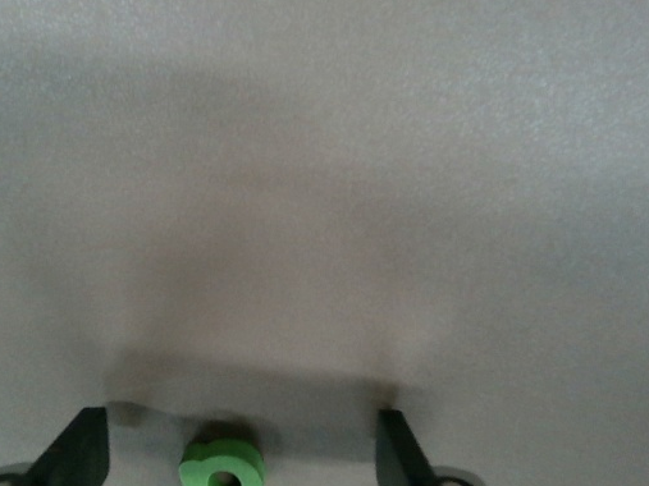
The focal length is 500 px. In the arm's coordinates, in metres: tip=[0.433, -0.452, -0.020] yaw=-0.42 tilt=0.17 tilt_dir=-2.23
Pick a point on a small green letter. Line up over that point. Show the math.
Small green letter: at (222, 472)
Spot straight below the gripper: (241, 441)
Gap right in the picture ≈ -0.005 m
Gap up in the picture ≈ -0.002 m
Picture right, in the arm's axes = (cos(yaw), sin(yaw)) = (cos(-0.42), sin(-0.42)) = (0.913, -0.408)
Picture up, in the arm's axes = (-sin(yaw), cos(yaw)) = (0.408, 0.913)
Move = gap right × picture right + gap up × picture up = -0.005 × (0.913, -0.408) + (-0.002) × (0.408, 0.913) = (-0.005, 0.000) m
Goal = tip + move = (0.433, -0.452) + (-0.005, 0.000) = (0.428, -0.452) m
Length of the move = √((-0.005)² + 0.000²) = 0.005 m
Lined up before moving (within 0.02 m)? 0.005 < 0.02, so yes
